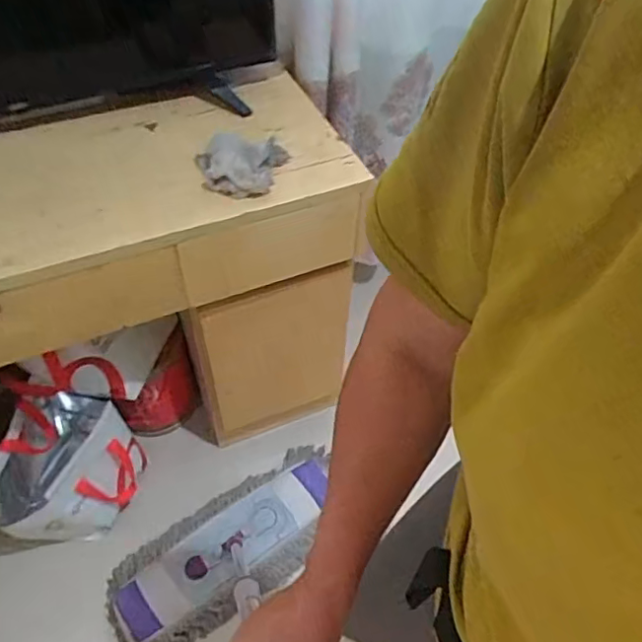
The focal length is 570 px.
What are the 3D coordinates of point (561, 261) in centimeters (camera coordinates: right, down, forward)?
(8.3, -2.0, 19.8)

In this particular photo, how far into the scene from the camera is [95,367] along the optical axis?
1149 millimetres

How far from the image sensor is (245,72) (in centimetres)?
106.0

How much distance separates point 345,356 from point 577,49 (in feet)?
3.779

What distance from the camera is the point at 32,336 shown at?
0.866 meters

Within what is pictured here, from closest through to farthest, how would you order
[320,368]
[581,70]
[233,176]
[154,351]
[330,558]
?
[581,70]
[330,558]
[233,176]
[154,351]
[320,368]

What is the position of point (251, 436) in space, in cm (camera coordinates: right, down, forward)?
(-16.9, 28.2, 139.6)

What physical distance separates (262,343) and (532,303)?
3.223ft

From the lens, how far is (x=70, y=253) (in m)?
0.799

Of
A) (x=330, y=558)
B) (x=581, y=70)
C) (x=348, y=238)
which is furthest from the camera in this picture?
(x=348, y=238)

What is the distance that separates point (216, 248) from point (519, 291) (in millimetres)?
717

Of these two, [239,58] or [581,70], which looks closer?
[581,70]

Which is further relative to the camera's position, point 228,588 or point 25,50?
point 228,588

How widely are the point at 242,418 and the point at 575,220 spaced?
3.829ft

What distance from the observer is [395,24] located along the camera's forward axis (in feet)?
3.710

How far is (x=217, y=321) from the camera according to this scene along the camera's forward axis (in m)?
1.040

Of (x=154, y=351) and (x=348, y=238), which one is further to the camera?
(x=154, y=351)

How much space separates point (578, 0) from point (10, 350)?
2.925ft

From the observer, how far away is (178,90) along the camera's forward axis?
3.409 feet

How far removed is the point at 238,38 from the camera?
0.927 metres

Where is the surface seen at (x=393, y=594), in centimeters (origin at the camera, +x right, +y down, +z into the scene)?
(8.7, 32.7, 68.6)

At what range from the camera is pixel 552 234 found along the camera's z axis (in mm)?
200

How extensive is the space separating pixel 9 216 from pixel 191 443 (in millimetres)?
721
